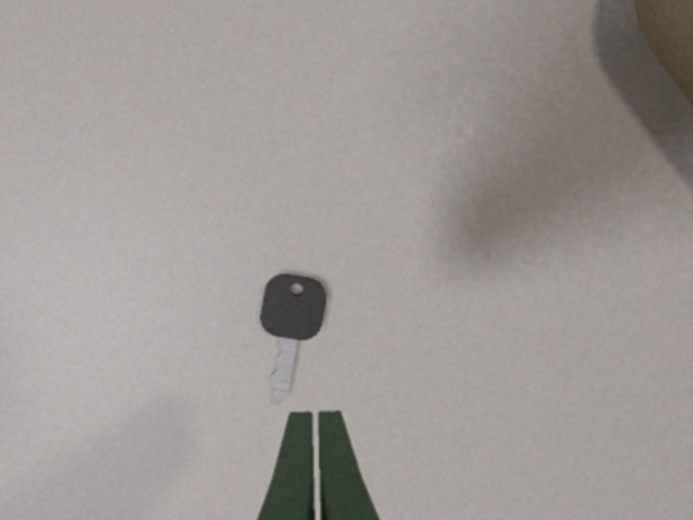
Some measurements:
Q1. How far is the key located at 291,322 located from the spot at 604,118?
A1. approx 11.5 cm

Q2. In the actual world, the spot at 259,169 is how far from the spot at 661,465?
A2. Best guess: 16.3 cm.

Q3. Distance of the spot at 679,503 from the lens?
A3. Close to 25.5 cm.

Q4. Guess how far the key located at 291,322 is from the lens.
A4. 23.2 cm from the camera.

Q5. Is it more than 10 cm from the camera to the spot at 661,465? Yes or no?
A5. yes

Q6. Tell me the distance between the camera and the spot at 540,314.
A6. Approximately 24.0 cm.

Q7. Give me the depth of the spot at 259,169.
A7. The depth is 22.5 cm.

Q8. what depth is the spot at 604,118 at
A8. 23.0 cm or so.

